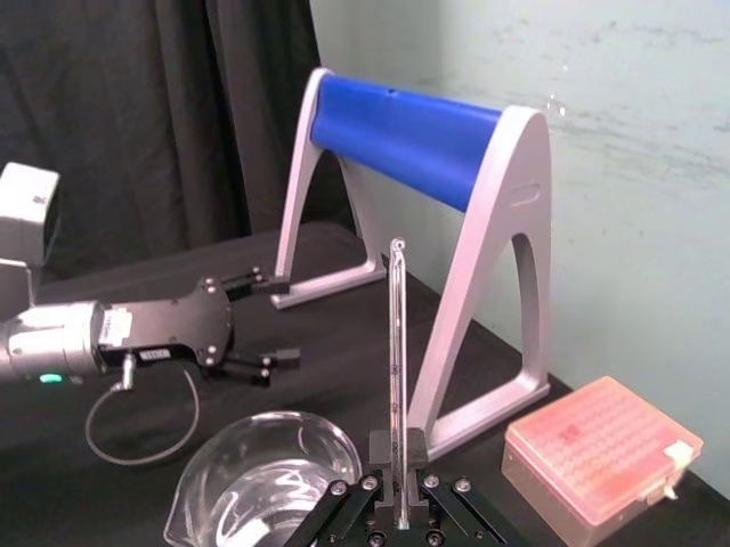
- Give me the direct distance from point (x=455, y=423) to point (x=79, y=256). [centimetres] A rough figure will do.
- I'd say 116 cm.
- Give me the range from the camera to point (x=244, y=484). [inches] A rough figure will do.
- It's about 11 in away.
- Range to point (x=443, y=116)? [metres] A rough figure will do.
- 0.32 m, roughly.
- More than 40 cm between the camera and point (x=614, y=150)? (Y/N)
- Y
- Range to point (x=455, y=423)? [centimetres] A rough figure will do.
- Roughly 39 cm.
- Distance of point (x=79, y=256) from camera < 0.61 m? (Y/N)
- N
